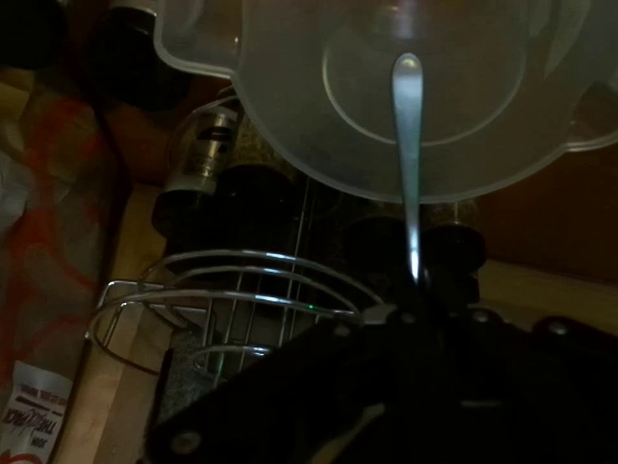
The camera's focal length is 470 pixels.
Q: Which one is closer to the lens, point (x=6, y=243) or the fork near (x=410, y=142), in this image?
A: fork near (x=410, y=142)
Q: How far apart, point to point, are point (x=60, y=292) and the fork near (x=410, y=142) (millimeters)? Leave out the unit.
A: 257
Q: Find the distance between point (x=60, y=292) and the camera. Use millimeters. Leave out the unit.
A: 308
